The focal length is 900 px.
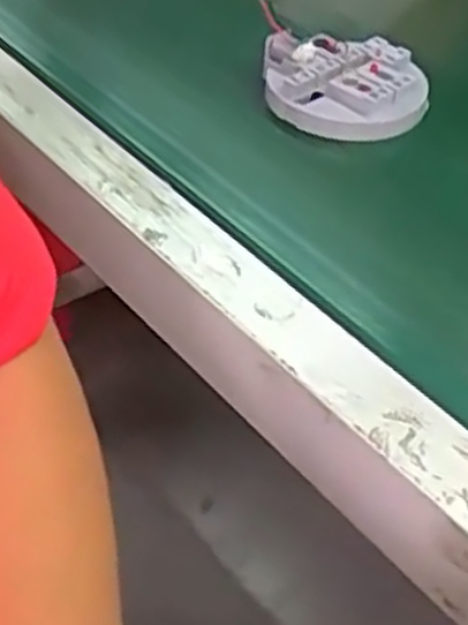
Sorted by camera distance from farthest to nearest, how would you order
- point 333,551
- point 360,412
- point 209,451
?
point 209,451
point 333,551
point 360,412

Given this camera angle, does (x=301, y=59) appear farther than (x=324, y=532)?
No

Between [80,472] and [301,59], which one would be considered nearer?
[80,472]

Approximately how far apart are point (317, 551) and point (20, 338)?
3.012 ft

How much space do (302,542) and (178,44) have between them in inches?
27.89

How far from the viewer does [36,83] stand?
23.23 inches

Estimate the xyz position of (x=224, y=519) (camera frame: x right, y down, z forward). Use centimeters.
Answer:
(-1.3, 28.9, 125.2)

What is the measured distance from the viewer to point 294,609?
1167 mm

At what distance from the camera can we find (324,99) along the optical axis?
1.892 feet

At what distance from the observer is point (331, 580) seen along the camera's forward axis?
114.8cm

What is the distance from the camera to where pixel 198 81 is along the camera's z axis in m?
1.277

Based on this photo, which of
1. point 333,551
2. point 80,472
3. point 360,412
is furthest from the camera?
point 333,551

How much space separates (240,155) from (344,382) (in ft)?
3.036

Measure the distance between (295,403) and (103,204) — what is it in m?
0.166

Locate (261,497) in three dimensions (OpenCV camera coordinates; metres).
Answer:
(0.037, 0.254, 1.229)

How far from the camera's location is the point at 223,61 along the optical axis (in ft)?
4.086

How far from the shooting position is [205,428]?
51.08 inches

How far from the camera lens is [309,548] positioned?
46.46 inches

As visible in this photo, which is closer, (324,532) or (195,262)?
(195,262)

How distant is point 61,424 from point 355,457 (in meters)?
0.132

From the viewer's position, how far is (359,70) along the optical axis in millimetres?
586

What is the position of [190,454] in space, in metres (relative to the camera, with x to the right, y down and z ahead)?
(-0.062, 0.205, 1.298)

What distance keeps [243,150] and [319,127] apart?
2.329 feet
